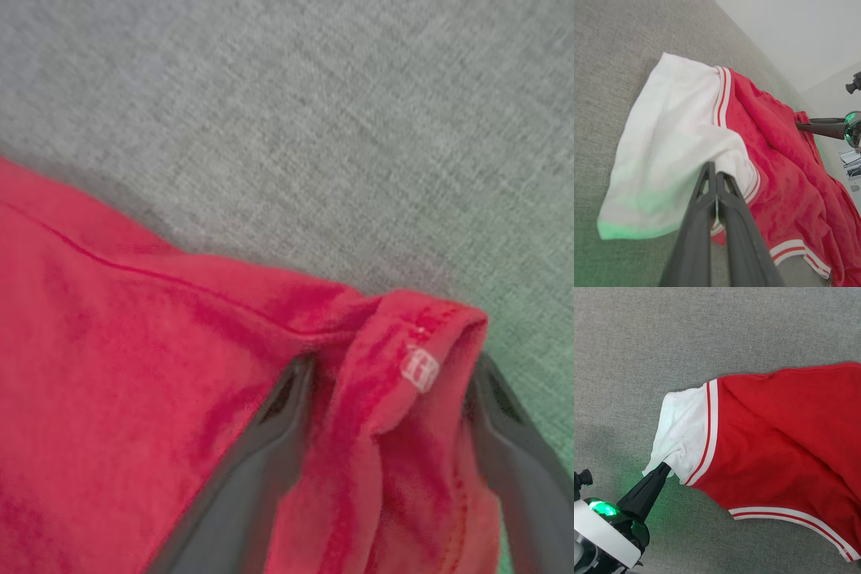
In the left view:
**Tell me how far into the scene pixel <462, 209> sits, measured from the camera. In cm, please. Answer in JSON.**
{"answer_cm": 10}

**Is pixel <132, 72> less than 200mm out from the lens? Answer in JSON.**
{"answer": true}

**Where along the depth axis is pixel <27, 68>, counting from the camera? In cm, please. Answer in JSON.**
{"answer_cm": 13}

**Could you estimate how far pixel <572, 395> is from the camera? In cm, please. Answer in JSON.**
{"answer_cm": 9}

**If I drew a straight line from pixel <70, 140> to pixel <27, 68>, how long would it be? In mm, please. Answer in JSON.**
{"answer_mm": 25}

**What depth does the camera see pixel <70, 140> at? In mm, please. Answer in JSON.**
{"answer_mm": 126}

